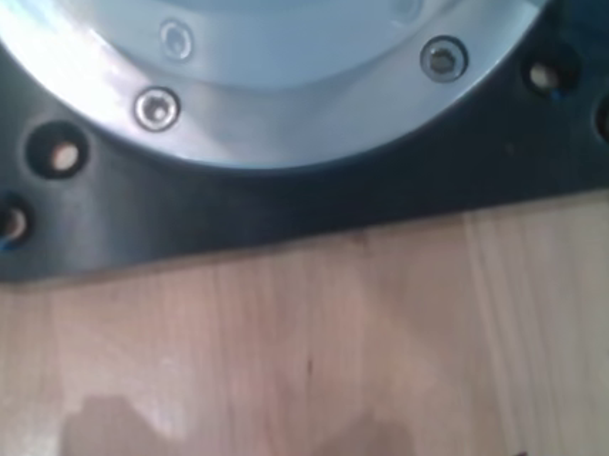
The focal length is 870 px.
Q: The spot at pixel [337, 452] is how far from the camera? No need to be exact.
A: 17 cm.
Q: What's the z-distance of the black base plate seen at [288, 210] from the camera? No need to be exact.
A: 16 cm.
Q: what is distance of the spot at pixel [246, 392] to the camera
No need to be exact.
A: 17 cm.
